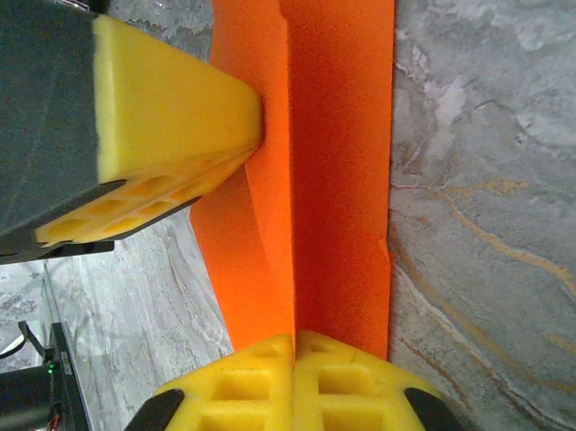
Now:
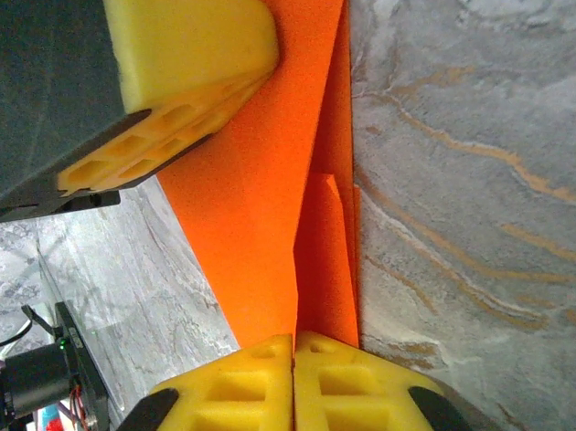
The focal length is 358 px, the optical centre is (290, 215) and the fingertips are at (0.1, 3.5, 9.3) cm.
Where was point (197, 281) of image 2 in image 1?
[215, 330]
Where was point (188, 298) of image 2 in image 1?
[202, 345]
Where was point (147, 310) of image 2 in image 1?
[153, 349]
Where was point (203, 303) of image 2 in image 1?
[217, 353]
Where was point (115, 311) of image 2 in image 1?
[117, 344]
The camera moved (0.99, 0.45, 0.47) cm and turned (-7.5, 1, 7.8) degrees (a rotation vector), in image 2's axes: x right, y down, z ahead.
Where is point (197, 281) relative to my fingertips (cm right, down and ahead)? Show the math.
In image 1: (215, 330)
Lens distortion: small
Corrected for the turn = (215, 330) rotated by (7.5, -1, -7.8) degrees = (224, 290)
Disparity in x = 224 - 197 = 27 px
Pixels from centre = 224 - 290 = -66 px
Depth = (focal length · move right - pixels from centre · move ahead) / disparity = (358 · 0.99 - (-66) · 0.47) / 27 = (354.42 - (-31.02)) / 27 = 385.44 / 27 = 14.3 cm
Right of the camera = (x - centre x) · depth / focal length = (197 - 290) · 14.3 / 358 = -3.7 cm
Down from the camera = (y - centre y) · depth / focal length = (281 - 215) · 14.3 / 358 = 2.6 cm
From the fingertips = (right, down, depth) - fingertips = (-3.7, 2.6, 14.3) - (0.1, 3.5, 9.3) = (-3.8, -0.9, 5.0) cm
Between the fingers? no
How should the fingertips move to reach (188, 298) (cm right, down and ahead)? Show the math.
In image 1: (202, 345)
Lens distortion: small
Corrected for the turn = (202, 345) rotated by (7.5, -1, -7.8) degrees = (214, 305)
Disparity in x = 214 - 188 = 26 px
Pixels from centre = 214 - 290 = -76 px
Depth = (focal length · move right - pixels from centre · move ahead) / disparity = (358 · 0.99 - (-76) · 0.47) / 26 = (354.42 - (-35.72)) / 26 = 390.14 / 26 = 15.0 cm
Right of the camera = (x - centre x) · depth / focal length = (188 - 290) · 15.0 / 358 = -4.3 cm
Down from the camera = (y - centre y) · depth / focal length = (298 - 215) · 15.0 / 358 = 3.5 cm
From the fingertips = (right, down, depth) - fingertips = (-4.3, 3.5, 15.0) - (0.1, 3.5, 9.3) = (-4.4, 0.0, 5.7) cm
Between the fingers? no
